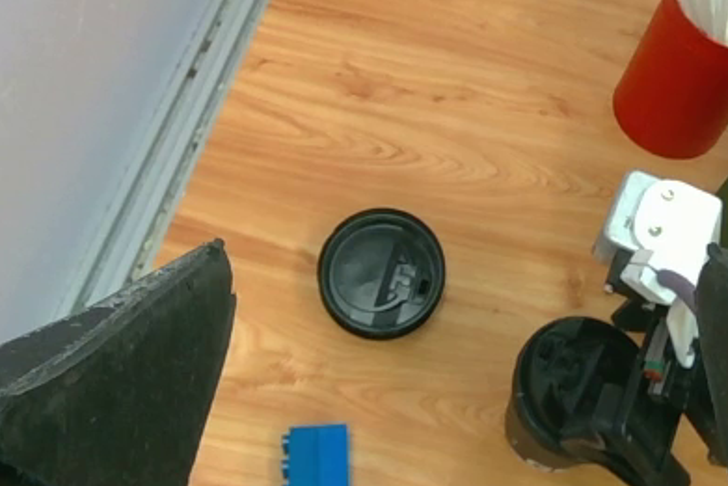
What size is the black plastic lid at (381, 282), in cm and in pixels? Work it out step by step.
True size ≈ 9.3 cm
Endpoints: (381, 209), (381, 337)
Size in pixels = 337 − 209 = 128 px
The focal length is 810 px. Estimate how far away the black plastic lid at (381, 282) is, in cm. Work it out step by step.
Distance = focal length × true size / size in pixels = 810 × 9.3 / 128 = 58.9 cm
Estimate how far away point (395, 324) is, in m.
0.575
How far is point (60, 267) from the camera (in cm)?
60.6
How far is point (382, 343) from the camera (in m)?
0.600
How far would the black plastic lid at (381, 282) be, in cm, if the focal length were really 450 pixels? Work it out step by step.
Distance = focal length × true size / size in pixels = 450 × 9.3 / 128 = 32.7 cm
